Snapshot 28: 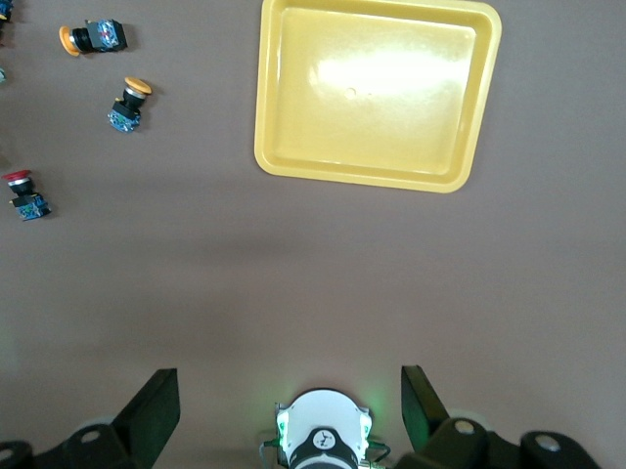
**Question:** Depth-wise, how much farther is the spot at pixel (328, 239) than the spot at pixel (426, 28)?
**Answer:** Around 10.5 cm

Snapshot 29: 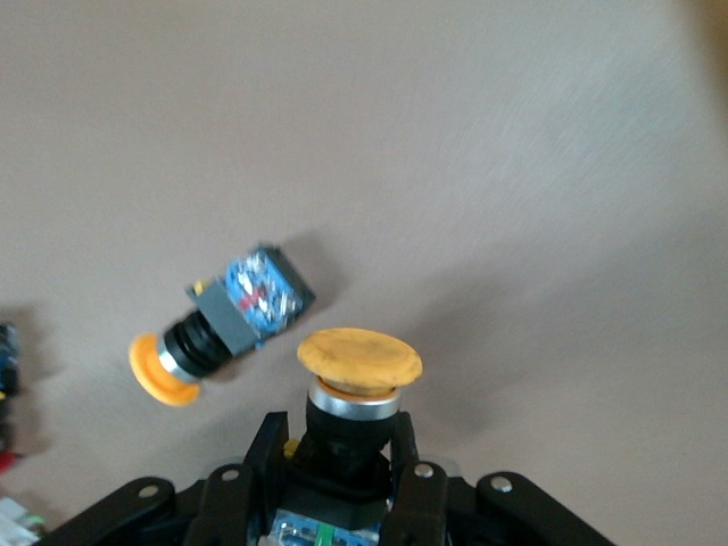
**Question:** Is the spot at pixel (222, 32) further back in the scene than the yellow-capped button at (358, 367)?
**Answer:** Yep

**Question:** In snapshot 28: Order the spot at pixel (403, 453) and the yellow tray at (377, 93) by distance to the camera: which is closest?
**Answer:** The yellow tray at (377, 93)

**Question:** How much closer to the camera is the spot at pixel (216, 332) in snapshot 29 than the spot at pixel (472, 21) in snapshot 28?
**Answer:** 33.9 cm

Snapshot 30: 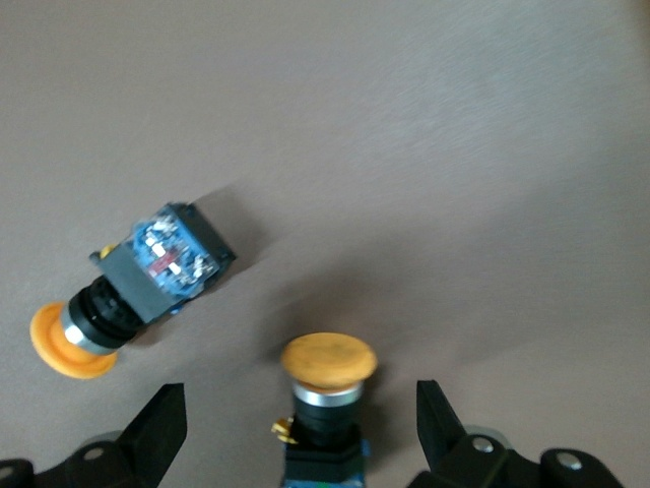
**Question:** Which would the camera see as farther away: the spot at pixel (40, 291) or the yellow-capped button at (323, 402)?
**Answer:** The spot at pixel (40, 291)

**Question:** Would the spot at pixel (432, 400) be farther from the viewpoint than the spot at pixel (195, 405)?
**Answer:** Nope

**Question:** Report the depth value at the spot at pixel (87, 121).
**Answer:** Around 17.7 cm

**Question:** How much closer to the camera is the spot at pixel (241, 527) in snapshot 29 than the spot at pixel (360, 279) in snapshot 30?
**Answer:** 9.0 cm

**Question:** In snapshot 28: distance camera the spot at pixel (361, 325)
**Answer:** Around 69.4 cm

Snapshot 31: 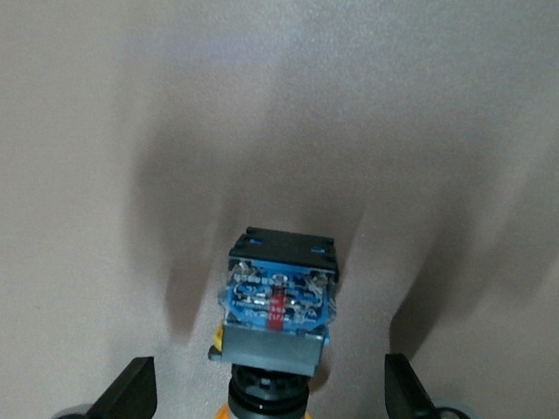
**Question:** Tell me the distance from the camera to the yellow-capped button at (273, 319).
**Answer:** Around 12.0 cm

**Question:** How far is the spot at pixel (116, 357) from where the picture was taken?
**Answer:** Around 17.1 cm

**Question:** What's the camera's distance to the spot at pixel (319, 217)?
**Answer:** Around 14.0 cm

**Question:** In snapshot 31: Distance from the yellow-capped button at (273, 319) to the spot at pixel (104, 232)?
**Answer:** Around 7.9 cm

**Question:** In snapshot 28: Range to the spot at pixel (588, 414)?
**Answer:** Around 73.5 cm

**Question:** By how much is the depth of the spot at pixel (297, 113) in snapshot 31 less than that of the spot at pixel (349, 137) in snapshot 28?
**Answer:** 46.1 cm

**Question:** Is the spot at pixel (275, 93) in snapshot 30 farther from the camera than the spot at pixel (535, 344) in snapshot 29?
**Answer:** Nope

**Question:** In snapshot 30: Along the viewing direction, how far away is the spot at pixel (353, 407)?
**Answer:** Around 16.1 cm

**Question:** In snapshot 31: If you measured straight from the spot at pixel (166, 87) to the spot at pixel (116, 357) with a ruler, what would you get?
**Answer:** Around 11.7 cm

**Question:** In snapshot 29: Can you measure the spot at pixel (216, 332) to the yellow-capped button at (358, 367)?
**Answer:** Around 8.5 cm

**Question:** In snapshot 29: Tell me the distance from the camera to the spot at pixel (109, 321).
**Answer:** Around 22.9 cm

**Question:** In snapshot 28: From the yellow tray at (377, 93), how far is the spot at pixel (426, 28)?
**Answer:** Around 11.1 cm

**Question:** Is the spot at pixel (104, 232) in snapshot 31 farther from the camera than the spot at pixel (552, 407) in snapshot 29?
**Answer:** Nope

